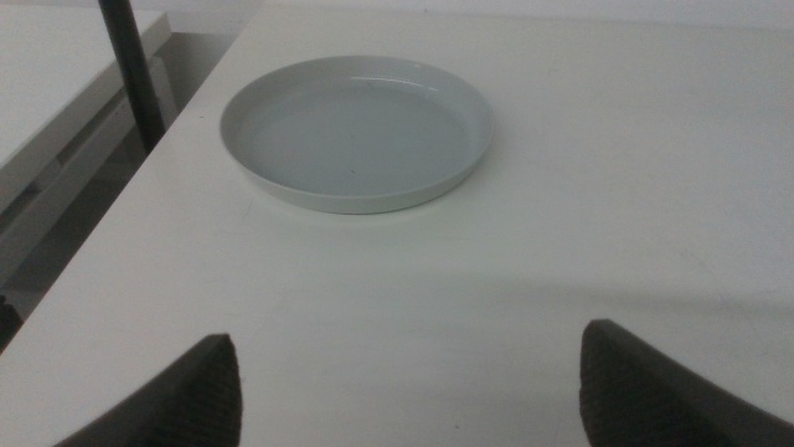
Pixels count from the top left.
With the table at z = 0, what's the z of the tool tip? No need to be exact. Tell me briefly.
The tips are 0.11 meters up.

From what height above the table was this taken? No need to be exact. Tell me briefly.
It's 0.21 meters up.

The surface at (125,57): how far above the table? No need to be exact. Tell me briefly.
Its height is 0.05 meters.

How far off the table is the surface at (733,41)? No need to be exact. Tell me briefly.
Its height is 0.00 meters.

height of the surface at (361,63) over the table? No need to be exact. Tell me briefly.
It's 0.02 meters up.

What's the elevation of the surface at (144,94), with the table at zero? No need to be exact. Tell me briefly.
It's 0.02 meters up.

